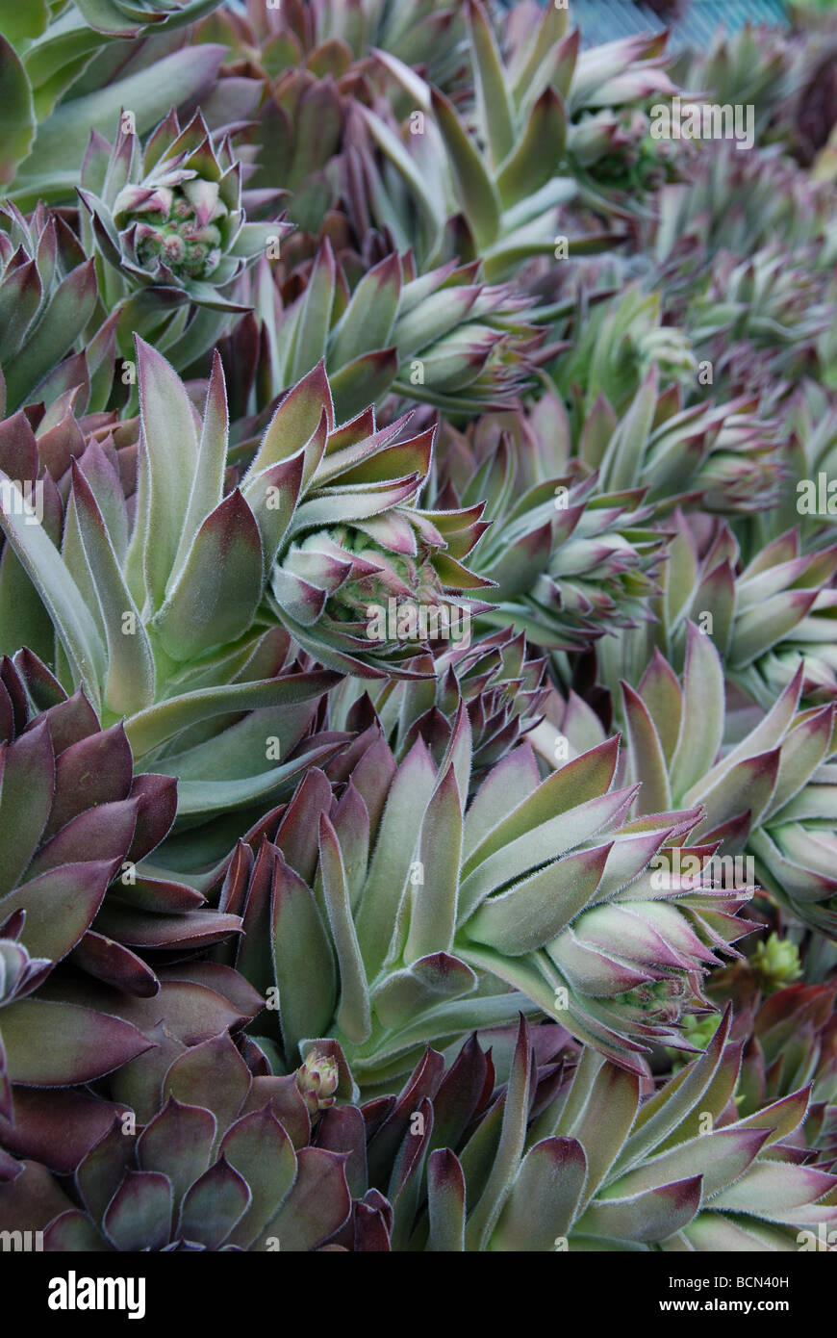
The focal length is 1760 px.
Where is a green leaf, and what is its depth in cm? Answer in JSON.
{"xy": [162, 470], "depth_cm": 42.0}
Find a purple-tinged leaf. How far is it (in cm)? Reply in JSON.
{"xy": [215, 1206], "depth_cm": 39.3}
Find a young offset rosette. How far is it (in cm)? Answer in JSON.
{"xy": [170, 226], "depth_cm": 47.1}
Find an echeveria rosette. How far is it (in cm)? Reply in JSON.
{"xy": [470, 910], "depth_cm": 43.0}
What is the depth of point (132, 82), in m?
0.572
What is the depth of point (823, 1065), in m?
0.568
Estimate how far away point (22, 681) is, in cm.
41.4
